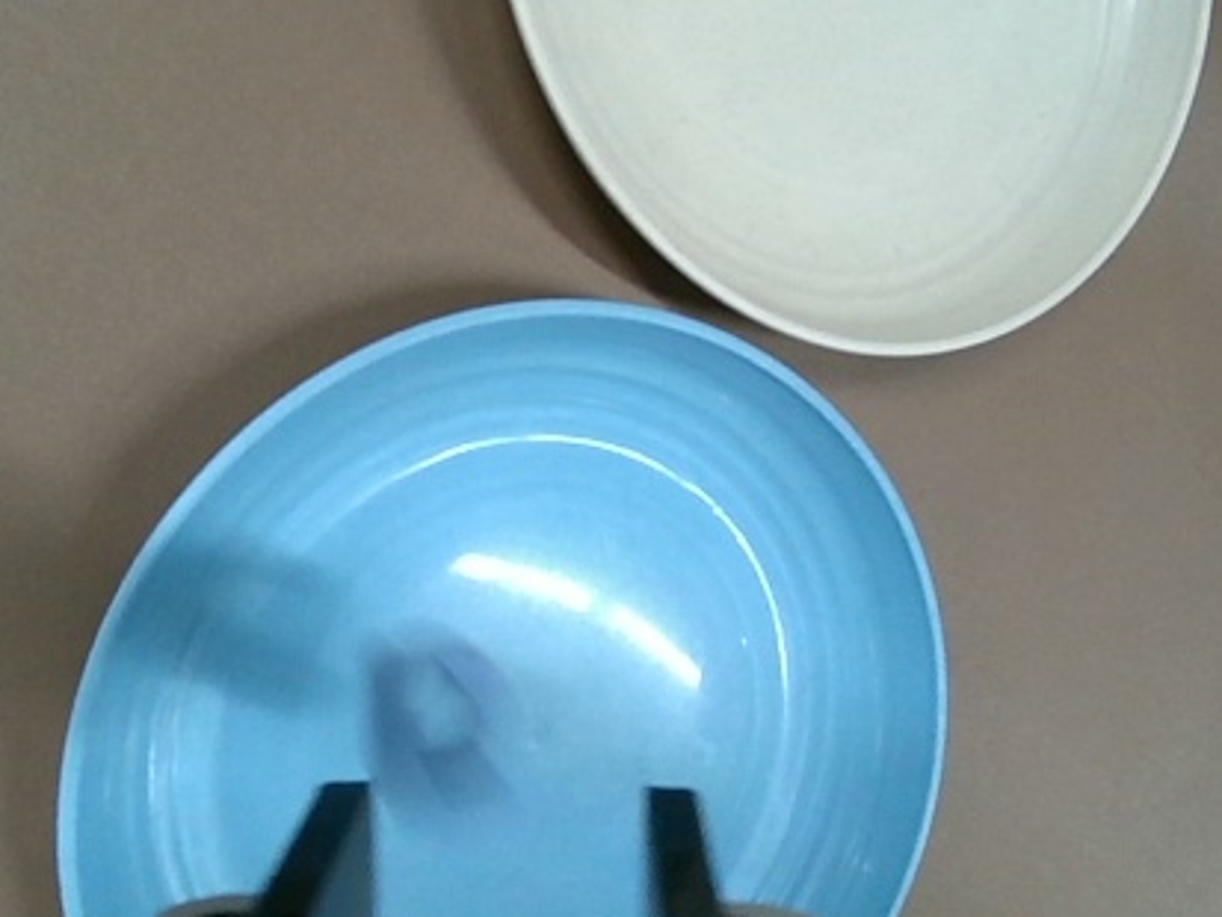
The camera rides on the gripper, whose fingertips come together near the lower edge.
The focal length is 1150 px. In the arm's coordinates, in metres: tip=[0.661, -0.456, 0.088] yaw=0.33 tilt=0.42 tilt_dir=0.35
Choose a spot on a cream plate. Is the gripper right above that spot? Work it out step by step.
Cream plate: pixel (850, 10)
Spot straight below the gripper: (364, 717)
Gap right in the picture ≈ 0.124 m
Gap up in the picture ≈ 0.158 m
Picture right, in the arm's axes = (cos(yaw), sin(yaw)) = (cos(0.33), sin(0.33)) = (0.946, 0.324)
Picture up, in the arm's axes = (-sin(yaw), cos(yaw)) = (-0.324, 0.946)
Move = gap right × picture right + gap up × picture up = 0.124 × (0.946, 0.324) + 0.158 × (-0.324, 0.946) = (0.066, 0.190) m
Goal = tip + move = (0.661, -0.456) + (0.066, 0.190) = (0.727, -0.266) m
Length of the move = √(0.066² + 0.190²) = 0.201 m
Lined up (within 0.02 m)? 0.201 ≥ 0.02, so no
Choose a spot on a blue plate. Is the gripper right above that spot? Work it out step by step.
Blue plate: pixel (516, 616)
Spot straight below the gripper: (364, 717)
Gap right in the picture ≈ 0.036 m
Gap up in the picture ≈ 0.017 m
Picture right, in the arm's axes = (cos(yaw), sin(yaw)) = (cos(0.33), sin(0.33)) = (0.946, 0.324)
Picture up, in the arm's axes = (-sin(yaw), cos(yaw)) = (-0.324, 0.946)
Move = gap right × picture right + gap up × picture up = 0.036 × (0.946, 0.324) + 0.017 × (-0.324, 0.946) = (0.029, 0.028) m
Goal = tip + move = (0.661, -0.456) + (0.029, 0.028) = (0.690, -0.428) m
Length of the move = √(0.029² + 0.028²) = 0.040 m
Lined up (within 0.02 m)? 0.040 ≥ 0.02, so no
